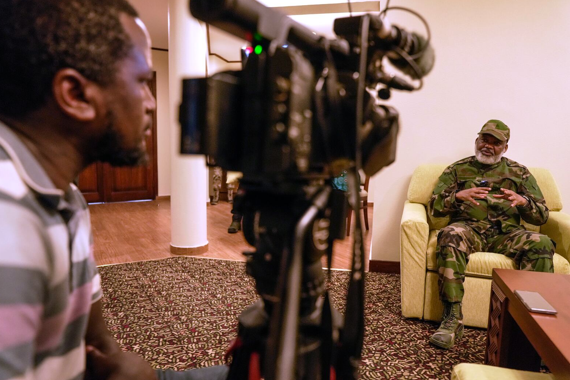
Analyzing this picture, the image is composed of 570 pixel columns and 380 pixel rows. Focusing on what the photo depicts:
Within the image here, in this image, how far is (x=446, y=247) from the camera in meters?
2.02

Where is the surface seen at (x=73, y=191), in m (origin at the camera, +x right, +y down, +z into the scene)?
(-0.38, 0.00, 0.65)

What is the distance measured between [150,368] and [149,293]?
73.4 inches

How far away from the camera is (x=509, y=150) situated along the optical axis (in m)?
2.79

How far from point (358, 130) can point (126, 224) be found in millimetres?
4413

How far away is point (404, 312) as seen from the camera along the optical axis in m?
2.14

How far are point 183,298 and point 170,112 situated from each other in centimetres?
248

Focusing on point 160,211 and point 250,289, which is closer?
point 250,289

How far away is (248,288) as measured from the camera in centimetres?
250

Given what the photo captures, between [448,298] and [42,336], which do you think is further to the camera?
[448,298]

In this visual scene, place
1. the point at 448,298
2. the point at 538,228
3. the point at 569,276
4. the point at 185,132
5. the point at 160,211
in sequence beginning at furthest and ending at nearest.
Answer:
the point at 160,211 → the point at 538,228 → the point at 448,298 → the point at 569,276 → the point at 185,132

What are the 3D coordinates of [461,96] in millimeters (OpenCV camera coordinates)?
(1388, -731, 2822)

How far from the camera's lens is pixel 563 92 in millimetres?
2732

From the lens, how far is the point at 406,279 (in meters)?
2.15

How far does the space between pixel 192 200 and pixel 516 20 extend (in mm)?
2926

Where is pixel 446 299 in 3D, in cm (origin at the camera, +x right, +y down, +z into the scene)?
(88, 60, 196)

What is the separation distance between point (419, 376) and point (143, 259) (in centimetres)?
234

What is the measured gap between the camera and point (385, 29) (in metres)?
0.51

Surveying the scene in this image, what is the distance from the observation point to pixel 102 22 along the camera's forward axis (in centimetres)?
51

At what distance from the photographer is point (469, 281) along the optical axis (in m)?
2.04

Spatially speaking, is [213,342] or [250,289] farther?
[250,289]

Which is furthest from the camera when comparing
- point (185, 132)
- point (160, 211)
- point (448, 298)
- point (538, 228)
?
point (160, 211)

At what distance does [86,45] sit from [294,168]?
0.34 metres
